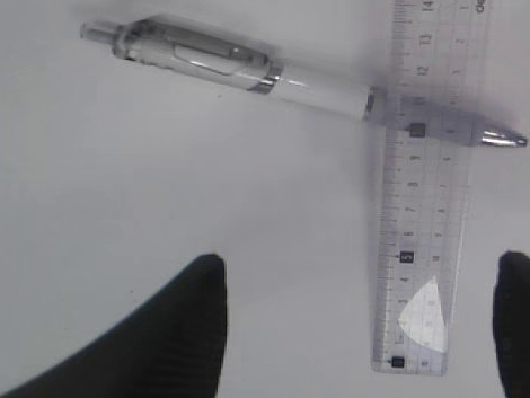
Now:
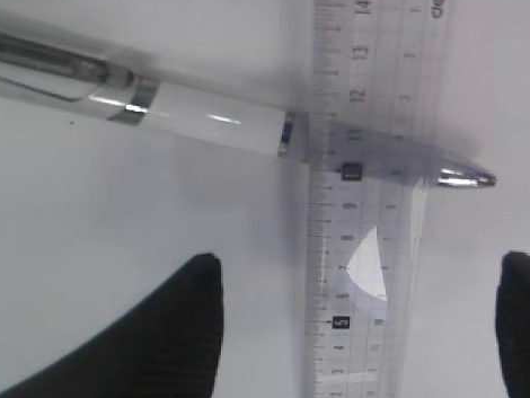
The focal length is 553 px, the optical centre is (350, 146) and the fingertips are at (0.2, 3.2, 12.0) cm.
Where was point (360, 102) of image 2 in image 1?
[424, 75]
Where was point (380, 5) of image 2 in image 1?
[440, 4]
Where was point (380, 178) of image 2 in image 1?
[438, 136]
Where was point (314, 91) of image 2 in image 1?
[391, 67]
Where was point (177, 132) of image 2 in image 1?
[294, 100]
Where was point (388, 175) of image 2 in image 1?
[444, 133]
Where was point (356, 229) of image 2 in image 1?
[420, 177]
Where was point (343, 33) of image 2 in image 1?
[413, 24]
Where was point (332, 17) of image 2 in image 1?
[406, 13]
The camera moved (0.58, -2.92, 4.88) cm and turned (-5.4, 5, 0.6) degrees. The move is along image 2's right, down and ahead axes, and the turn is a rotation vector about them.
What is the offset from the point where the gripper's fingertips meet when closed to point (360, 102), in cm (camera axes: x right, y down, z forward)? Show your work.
Match in image 1: (424, 75)
Lens distortion: small
With the camera's turn undone = (424, 75) rotated by (5.4, -5, -0.6) degrees = (375, 21)
Disparity in y = 21 - 102 = -81 px
Pixels from centre = 21 - 146 = -125 px
Depth = (focal length · move down - pixels from centre · move ahead) / disparity = (553 · (-2.92) - (-125) · 4.88) / (-81) = (-1614.76 - (-610)) / (-81) = -1004.76 / (-81) = 12.4 cm
Right of the camera = (x - centre x) · depth / focal length = (360 - 350) · 12.4 / 553 = 0.2 cm
Down from the camera = (y - centre y) · depth / focal length = (102 - 146) · 12.4 / 553 = -1.0 cm
Offset = (right, down, depth) - fingertips = (0.2, -1.0, 12.4) - (0.2, 3.2, 12.0) = (0.0, -4.2, 0.4) cm
Is that point where the fingertips would close? no
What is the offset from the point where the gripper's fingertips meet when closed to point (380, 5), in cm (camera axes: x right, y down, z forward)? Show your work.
Match in image 1: (440, 4)
Lens distortion: small
With the camera's turn undone = (440, 4) rotated by (5.4, -5, -0.6) degrees = (391, -52)
Disparity in y = -52 - 5 = -57 px
Pixels from centre = -52 - 146 = -198 px
Depth = (focal length · move down - pixels from centre · move ahead) / disparity = (553 · (-2.92) - (-198) · 4.88) / (-57) = (-1614.76 - (-966.24)) / (-57) = -648.52 / (-57) = 11.4 cm
Right of the camera = (x - centre x) · depth / focal length = (380 - 350) · 11.4 / 553 = 0.6 cm
Down from the camera = (y - centre y) · depth / focal length = (5 - 146) · 11.4 / 553 = -2.9 cm
Offset = (right, down, depth) - fingertips = (0.6, -2.9, 11.4) - (0.2, 3.2, 12.0) = (0.4, -6.1, -0.6) cm
Is that point where the fingertips would close? no
